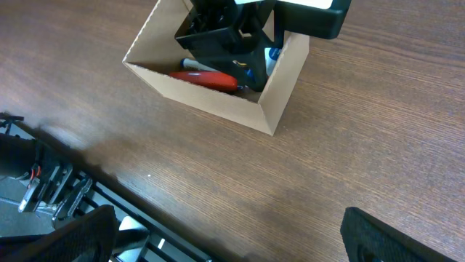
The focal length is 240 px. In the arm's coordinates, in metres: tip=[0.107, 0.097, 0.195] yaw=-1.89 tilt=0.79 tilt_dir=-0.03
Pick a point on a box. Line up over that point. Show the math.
Box: at (155, 54)
Where the gripper would land: (278, 211)
Gap right in the image: about -0.152 m
Gap up in the image: about 0.209 m
Image right, in the arm's axes = (cos(yaw), sin(yaw)) = (cos(-1.89), sin(-1.89)) = (-0.314, -0.949)
Image up, in the arm's axes = (-sin(yaw), cos(yaw)) = (0.949, -0.314)
Move = gap right * image right + gap up * image up = -0.152 * (-0.314, -0.949) + 0.209 * (0.949, -0.314) = (0.246, 0.079) m
New position = tip + move = (0.107, 0.097) + (0.246, 0.079) = (0.353, 0.176) m
Distance to move = sqrt(0.246^2 + 0.079^2) = 0.258 m
Lined up before moving (within 0.02 m)? 0.258 >= 0.02, so no
